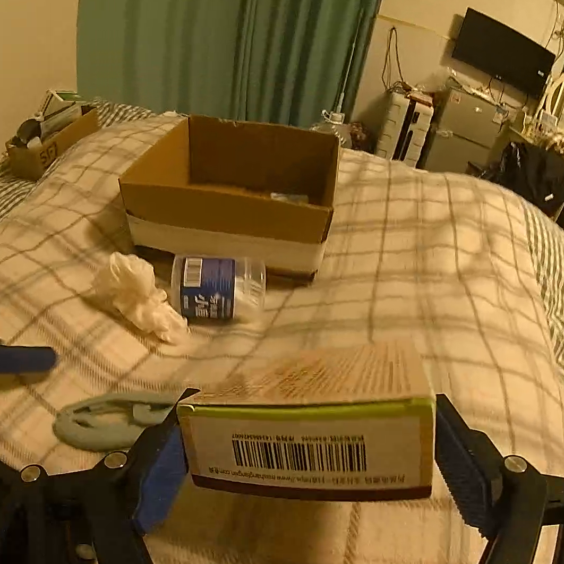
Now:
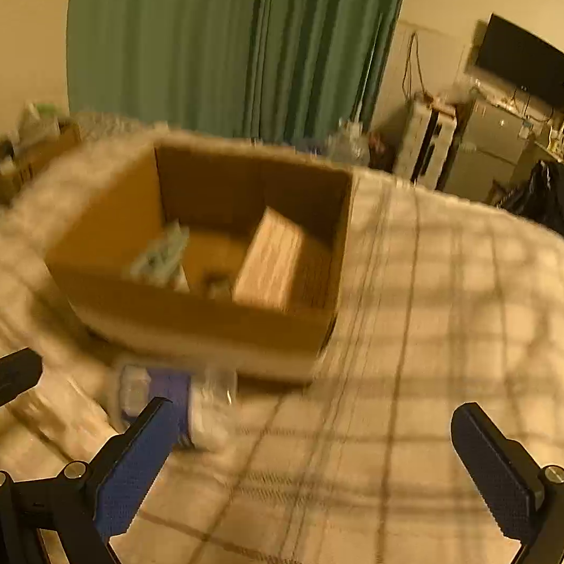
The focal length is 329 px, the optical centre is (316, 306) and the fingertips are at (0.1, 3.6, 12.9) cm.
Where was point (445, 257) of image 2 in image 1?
[411, 199]
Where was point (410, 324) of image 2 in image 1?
[385, 241]
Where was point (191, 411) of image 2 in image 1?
[235, 285]
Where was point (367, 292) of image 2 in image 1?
[351, 223]
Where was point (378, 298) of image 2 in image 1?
[360, 227]
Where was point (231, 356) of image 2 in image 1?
[259, 250]
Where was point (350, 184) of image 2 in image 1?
[338, 142]
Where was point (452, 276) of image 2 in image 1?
[416, 211]
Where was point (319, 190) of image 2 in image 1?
[314, 149]
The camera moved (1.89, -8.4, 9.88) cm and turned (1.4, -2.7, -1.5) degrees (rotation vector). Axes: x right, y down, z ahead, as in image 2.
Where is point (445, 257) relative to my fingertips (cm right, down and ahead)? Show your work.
Match in image 1: (411, 199)
Lens distortion: too large to triangulate
Estimated depth ≈ 33.1 cm
Right of the camera ≈ 13.8 cm
Down from the camera ≈ -5.3 cm
Offset = (right, down, depth) - fingertips = (13.8, -5.3, 33.1) - (0.1, 3.6, 12.9) = (13.7, -8.9, 20.2) cm
Between the fingers? no
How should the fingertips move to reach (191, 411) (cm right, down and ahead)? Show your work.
Match in image 1: (235, 285)
Lens distortion: too large to triangulate
Estimated depth ≈ 18.9 cm
Right of the camera ≈ -7.9 cm
Down from the camera ≈ 6.6 cm
Offset = (right, down, depth) - fingertips = (-7.9, 6.6, 18.9) - (0.1, 3.6, 12.9) = (-8.0, 3.0, 6.0) cm
Between the fingers? no
